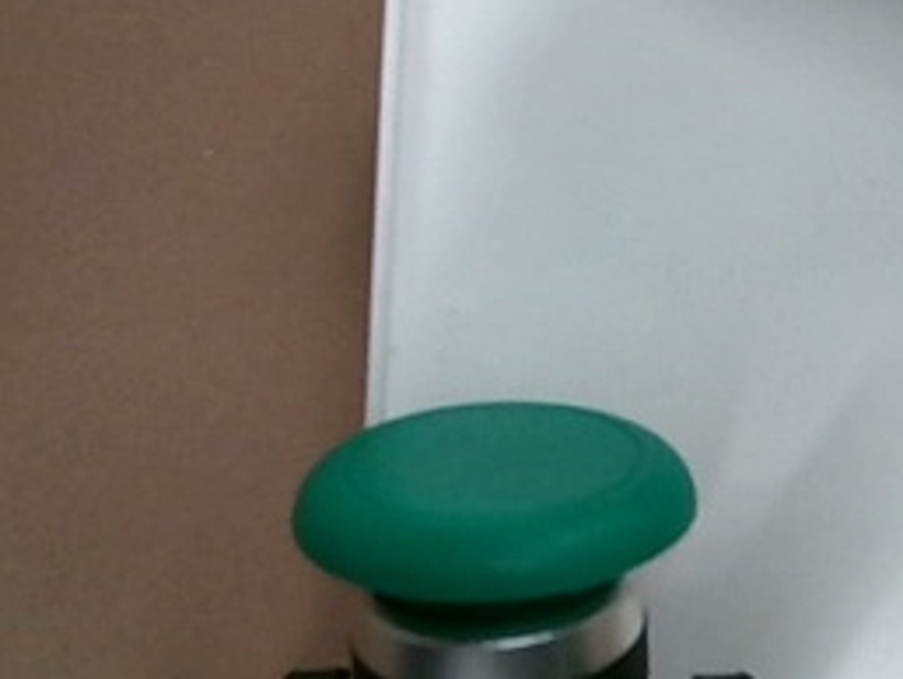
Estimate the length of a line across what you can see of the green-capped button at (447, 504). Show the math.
Physical span ≈ 4.3 cm
Endpoints: (295, 504), (694, 504)
Apparent span = 694 − 295 = 399 px
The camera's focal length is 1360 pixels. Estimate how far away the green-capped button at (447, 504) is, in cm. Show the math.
Distance from the camera = focal length × physical span / apparent span = 1360 × 4.3 / 399 = 14.7 cm
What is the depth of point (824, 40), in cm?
18.2
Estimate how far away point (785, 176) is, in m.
0.19
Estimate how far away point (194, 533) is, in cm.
23.4
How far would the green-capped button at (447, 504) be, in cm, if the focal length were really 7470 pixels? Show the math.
Distance from the camera = focal length × physical span / apparent span = 7470 × 4.3 / 399 = 80.5 cm
